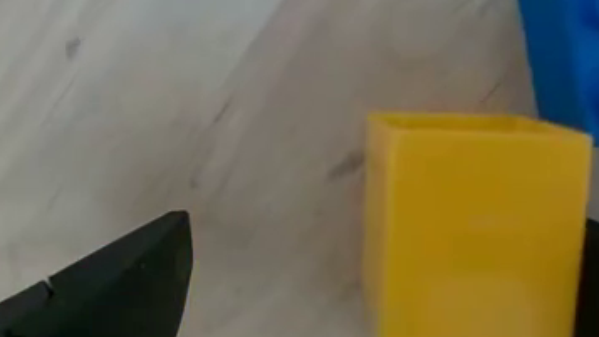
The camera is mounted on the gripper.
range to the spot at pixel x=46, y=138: 11.4 cm.
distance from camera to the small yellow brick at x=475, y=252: 8.4 cm.
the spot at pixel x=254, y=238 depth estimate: 11.7 cm.
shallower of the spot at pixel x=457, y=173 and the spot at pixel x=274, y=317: The spot at pixel x=457, y=173.
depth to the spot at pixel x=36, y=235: 11.8 cm.
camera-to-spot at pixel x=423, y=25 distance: 10.6 cm.
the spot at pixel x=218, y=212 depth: 11.6 cm.
